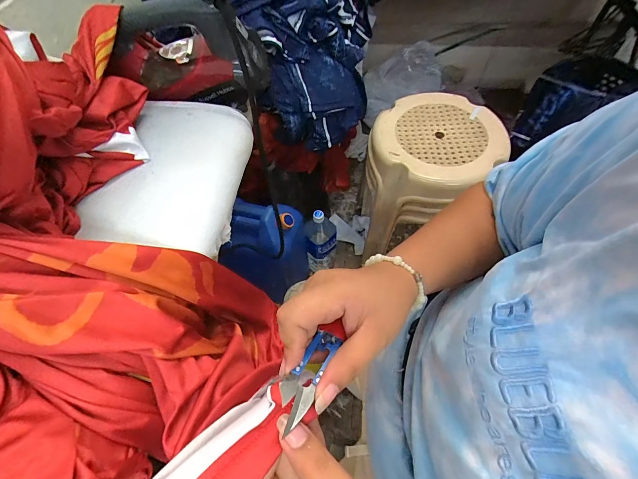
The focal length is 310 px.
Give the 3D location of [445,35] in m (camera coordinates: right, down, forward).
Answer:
(0.562, -0.904, 1.355)

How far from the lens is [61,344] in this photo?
22.9 centimetres

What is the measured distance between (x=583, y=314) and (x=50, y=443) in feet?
1.127

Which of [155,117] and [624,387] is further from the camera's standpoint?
[155,117]

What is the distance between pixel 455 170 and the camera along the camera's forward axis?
0.682 metres

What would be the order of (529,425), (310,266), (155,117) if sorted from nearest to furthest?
1. (529,425)
2. (155,117)
3. (310,266)

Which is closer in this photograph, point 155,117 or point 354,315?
point 354,315

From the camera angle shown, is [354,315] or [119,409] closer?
[354,315]

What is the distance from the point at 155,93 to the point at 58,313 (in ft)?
1.342

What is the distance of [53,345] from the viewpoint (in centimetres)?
22.8

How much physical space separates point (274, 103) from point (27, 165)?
564 millimetres

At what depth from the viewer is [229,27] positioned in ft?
1.275

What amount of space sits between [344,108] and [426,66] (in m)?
0.914

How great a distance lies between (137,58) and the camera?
0.460 meters

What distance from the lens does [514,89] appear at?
144.3 centimetres

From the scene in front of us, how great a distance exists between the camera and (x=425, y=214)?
0.746 metres

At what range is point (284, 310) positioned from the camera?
0.666 feet

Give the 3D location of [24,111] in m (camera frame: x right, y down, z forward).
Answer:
(-0.230, -0.100, 0.240)

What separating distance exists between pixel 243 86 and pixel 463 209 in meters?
0.357

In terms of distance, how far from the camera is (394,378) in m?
0.356

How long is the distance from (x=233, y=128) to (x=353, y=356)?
1.191ft

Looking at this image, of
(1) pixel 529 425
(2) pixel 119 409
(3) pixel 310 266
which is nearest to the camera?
(1) pixel 529 425

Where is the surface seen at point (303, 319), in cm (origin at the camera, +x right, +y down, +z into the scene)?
(-1.0, 5.2, 20.1)
